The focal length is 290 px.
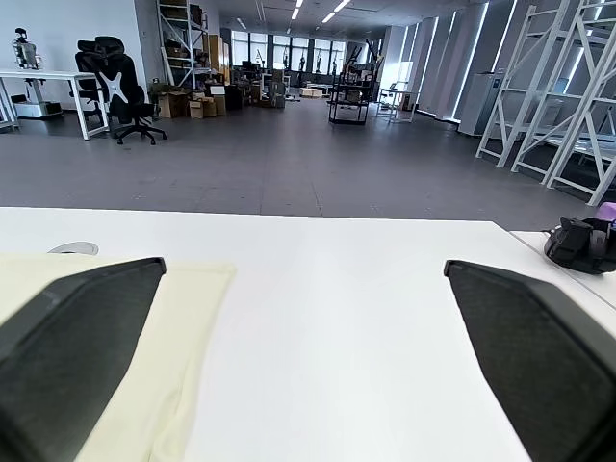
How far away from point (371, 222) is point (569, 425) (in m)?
0.49

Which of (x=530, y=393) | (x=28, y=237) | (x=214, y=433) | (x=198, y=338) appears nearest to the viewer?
(x=530, y=393)

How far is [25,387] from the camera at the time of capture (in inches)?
1.88

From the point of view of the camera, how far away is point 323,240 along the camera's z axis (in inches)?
18.33

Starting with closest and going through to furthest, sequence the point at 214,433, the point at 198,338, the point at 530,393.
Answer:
the point at 530,393
the point at 214,433
the point at 198,338

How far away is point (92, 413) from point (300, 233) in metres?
0.42

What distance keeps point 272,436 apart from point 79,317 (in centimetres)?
19.5

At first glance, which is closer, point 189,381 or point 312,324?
point 189,381

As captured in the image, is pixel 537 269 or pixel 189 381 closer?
pixel 189 381

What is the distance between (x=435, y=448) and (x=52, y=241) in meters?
0.50

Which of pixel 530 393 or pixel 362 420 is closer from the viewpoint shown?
pixel 530 393

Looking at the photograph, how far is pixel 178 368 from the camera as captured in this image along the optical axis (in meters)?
0.25

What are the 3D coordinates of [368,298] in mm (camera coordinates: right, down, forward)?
(73, 63, 351)

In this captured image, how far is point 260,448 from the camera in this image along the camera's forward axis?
0.670ft

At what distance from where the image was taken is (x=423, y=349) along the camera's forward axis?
0.29 m

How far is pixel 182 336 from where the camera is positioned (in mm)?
281

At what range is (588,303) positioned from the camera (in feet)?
1.26

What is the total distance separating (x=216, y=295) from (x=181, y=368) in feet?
0.31

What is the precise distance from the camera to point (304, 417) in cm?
22.5

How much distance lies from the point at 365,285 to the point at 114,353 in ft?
1.07

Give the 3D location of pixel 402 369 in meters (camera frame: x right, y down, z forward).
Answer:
(0.088, 0.113, 0.269)

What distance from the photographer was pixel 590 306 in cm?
38.1

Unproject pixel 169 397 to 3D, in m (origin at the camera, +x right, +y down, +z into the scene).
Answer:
(-0.108, 0.118, 0.229)
